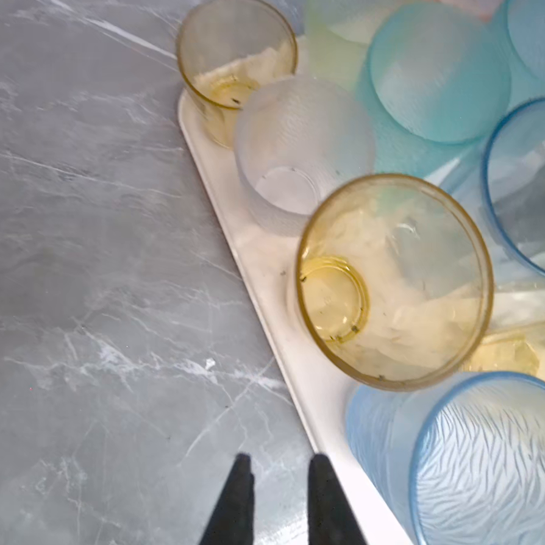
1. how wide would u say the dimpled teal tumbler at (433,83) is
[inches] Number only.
3.2
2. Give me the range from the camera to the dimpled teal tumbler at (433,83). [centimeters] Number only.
21.6
